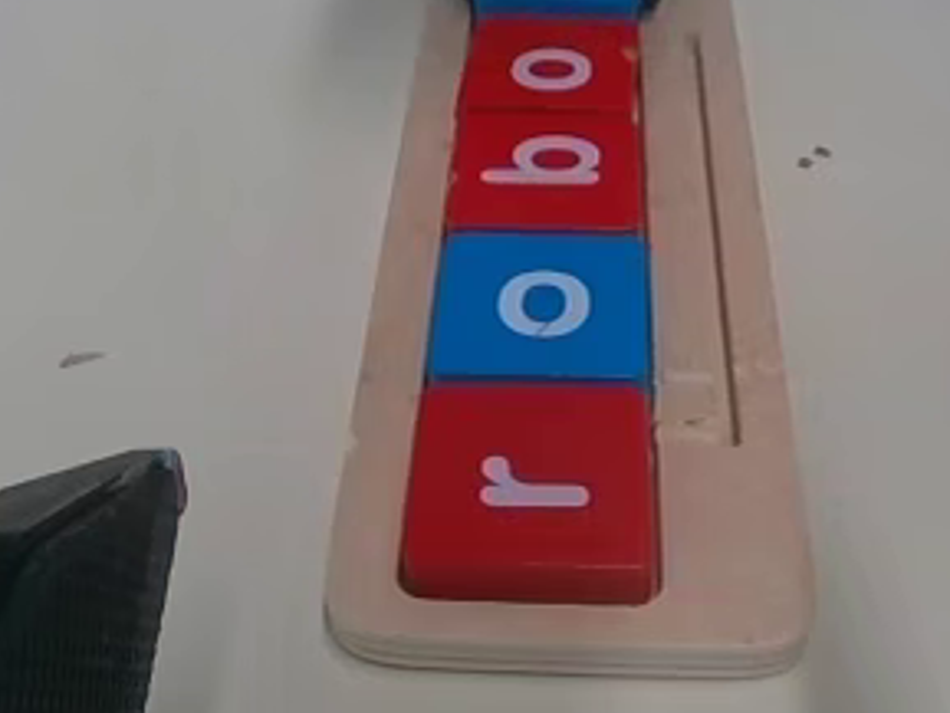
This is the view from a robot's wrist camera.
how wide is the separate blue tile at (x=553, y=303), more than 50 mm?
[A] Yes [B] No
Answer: [B]
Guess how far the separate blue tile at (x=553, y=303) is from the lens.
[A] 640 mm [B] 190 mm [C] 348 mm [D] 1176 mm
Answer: [B]
